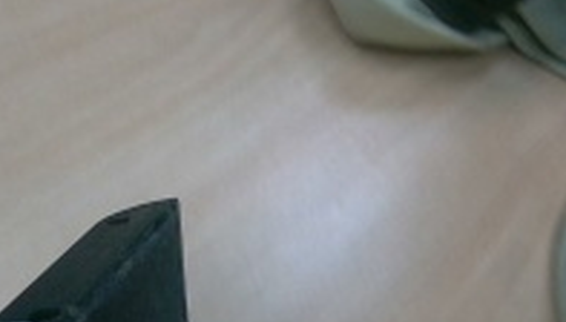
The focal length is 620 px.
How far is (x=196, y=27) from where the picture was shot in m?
0.208

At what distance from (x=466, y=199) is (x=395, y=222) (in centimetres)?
2.2

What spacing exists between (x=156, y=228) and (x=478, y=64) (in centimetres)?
14.4

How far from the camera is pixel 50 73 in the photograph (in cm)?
19.3

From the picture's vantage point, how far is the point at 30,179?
0.553ft

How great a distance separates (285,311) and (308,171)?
0.043 metres

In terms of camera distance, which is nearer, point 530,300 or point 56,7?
point 530,300

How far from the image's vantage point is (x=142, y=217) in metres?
0.092

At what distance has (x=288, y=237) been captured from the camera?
15.8 cm

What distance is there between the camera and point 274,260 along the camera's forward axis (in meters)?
0.154

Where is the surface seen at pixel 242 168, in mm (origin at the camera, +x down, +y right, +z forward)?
(2, -10, 172)

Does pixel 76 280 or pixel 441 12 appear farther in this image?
pixel 441 12

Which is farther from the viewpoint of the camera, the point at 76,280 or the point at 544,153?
the point at 544,153

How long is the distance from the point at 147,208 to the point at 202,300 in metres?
0.058

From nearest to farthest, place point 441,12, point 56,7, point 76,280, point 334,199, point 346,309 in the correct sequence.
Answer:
point 76,280 < point 346,309 < point 334,199 < point 441,12 < point 56,7

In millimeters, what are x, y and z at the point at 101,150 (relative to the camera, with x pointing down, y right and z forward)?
(-2, -48, 175)

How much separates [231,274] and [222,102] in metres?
0.057

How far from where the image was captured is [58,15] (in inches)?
8.23

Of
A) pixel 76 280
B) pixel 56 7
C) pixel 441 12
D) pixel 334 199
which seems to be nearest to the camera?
pixel 76 280

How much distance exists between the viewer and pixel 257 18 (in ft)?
0.691

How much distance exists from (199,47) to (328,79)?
0.042 m

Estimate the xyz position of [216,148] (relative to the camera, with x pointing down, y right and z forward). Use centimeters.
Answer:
(-0.3, -1.8, 17.6)

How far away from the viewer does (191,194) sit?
0.545 ft
